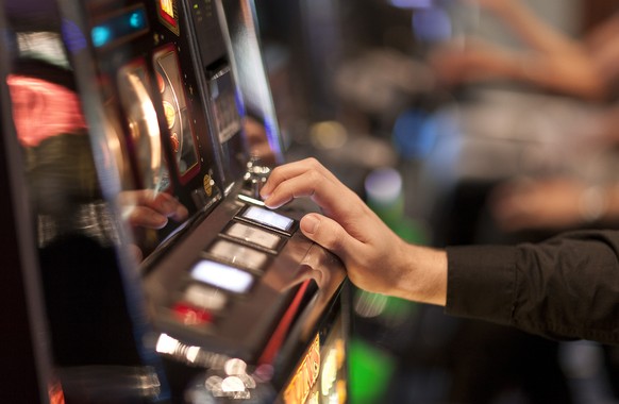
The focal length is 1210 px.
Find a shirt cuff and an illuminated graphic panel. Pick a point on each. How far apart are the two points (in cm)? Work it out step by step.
Shirt cuff: pixel (482, 283), depth ≈ 135.4 cm
Illuminated graphic panel: pixel (176, 111), depth ≈ 119.8 cm
Offset in the image plane ≈ 37.1 cm
Depth offset = 135.4 − 119.8 = 15.6 cm
Distance = √(offset in the image plane² + depth offset²) = √(37.1² + 15.6²) = 40.2 cm
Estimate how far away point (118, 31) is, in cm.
108.1
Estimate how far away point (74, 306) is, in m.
1.048
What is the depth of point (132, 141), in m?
1.080
